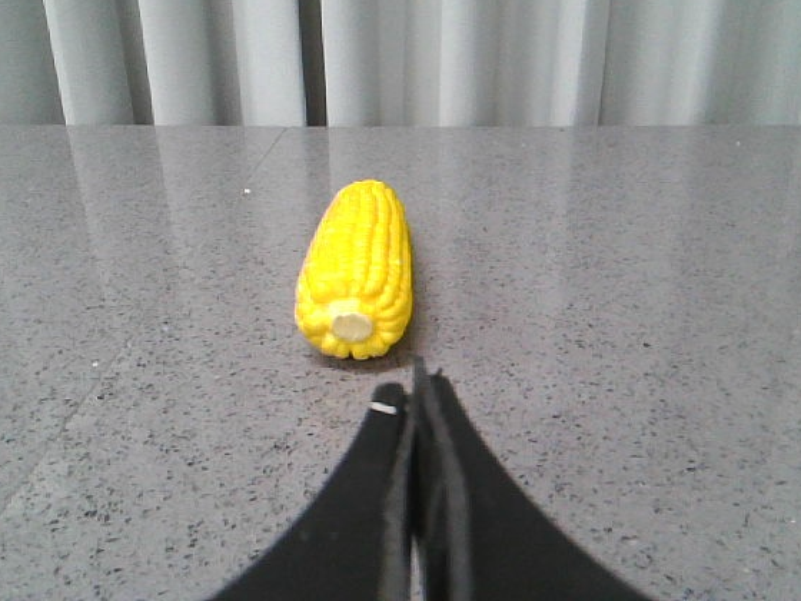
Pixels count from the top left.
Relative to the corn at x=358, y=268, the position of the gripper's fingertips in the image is lower.
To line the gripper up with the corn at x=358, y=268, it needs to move 2 centimetres to the left.
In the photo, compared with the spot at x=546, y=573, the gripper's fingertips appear higher.
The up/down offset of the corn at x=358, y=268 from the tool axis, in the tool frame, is 4 centimetres down.
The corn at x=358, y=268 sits 30 centimetres from the camera.
